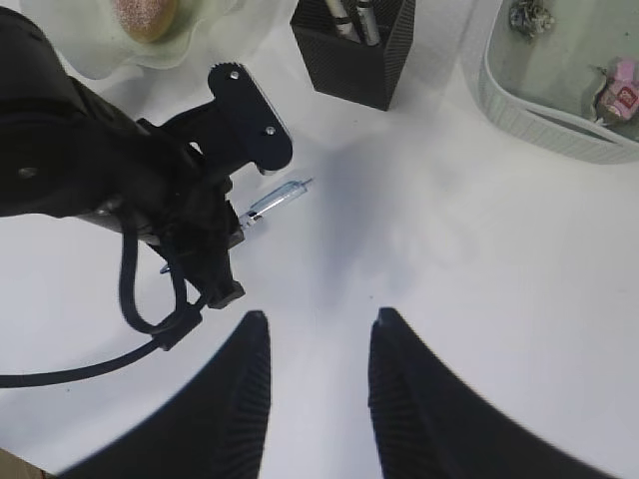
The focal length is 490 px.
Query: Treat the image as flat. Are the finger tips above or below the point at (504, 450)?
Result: above
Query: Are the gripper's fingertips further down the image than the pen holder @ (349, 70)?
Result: yes
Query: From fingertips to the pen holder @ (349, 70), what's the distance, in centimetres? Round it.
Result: 30
